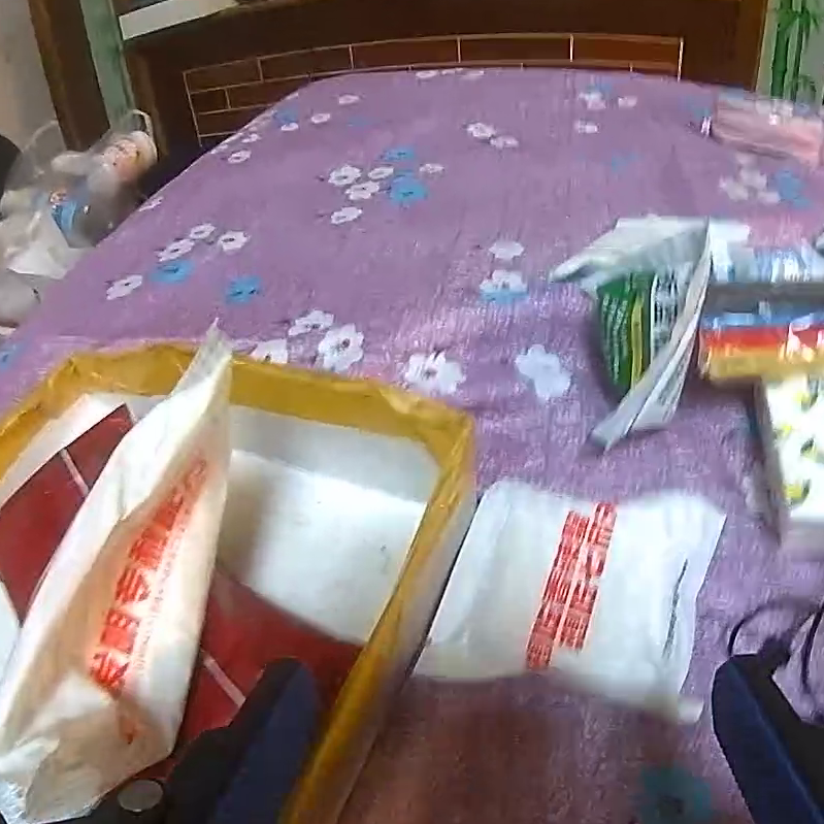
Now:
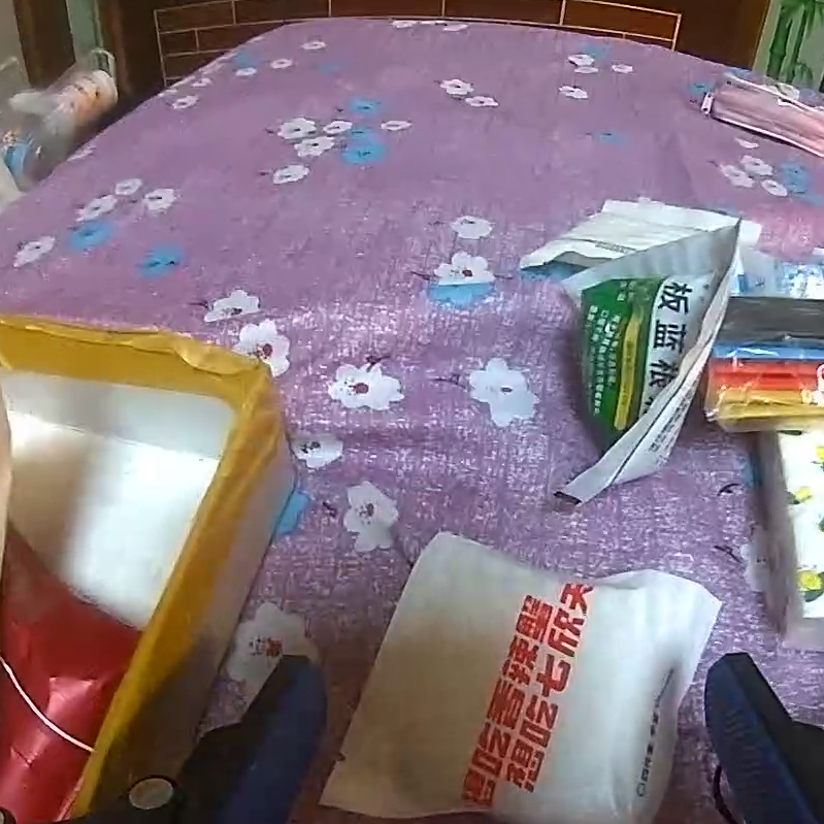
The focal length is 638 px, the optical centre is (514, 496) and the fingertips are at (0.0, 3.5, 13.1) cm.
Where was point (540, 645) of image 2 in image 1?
[580, 547]
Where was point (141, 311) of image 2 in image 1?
[234, 331]
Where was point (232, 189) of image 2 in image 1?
[296, 229]
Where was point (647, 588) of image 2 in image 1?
[663, 504]
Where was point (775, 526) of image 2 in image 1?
[768, 460]
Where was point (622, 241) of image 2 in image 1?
[631, 248]
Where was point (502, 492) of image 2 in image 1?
[547, 445]
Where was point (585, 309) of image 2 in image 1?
[600, 300]
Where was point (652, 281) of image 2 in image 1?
[649, 272]
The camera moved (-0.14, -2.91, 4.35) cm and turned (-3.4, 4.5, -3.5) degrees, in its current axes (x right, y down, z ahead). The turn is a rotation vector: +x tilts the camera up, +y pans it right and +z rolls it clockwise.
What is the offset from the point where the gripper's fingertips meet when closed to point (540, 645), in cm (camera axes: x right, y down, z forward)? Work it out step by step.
Same point in image 1: (580, 547)
Lens distortion: small
With the camera's turn undone = (580, 547) rotated by (3.4, -4.5, 3.5) degrees = (527, 511)
Disparity in y = 511 - 645 = -134 px
Pixels from centre = 511 - 496 = 15 px
Depth = (focal length · move down - pixels from centre · move ahead) / disparity = (638 · (-2.91) - 15 · 4.35) / (-134) = (-1856.58 - 65.25) / (-134) = -1921.83 / (-134) = 14.3 cm
Right of the camera = (x - centre x) · depth / focal length = (540 - 514) · 14.3 / 638 = 0.6 cm
Down from the camera = (y - centre y) · depth / focal length = (645 - 496) · 14.3 / 638 = 3.3 cm
Offset = (right, down, depth) - fingertips = (0.6, 3.3, 14.3) - (0.0, 3.5, 13.1) = (0.6, -0.2, 1.2) cm
If I closed now, would that point be between the fingertips? maybe
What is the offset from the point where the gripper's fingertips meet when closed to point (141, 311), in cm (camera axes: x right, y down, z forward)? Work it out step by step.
Same point in image 1: (234, 331)
Lens distortion: too large to triangulate
Estimated depth ≈ 20.7 cm
Right of the camera ≈ -14.3 cm
Down from the camera ≈ -7.1 cm
Offset = (right, down, depth) - fingertips = (-14.3, -7.1, 20.7) - (0.0, 3.5, 13.1) = (-14.3, -10.6, 7.6) cm
If I closed now, would that point be between the fingertips? no
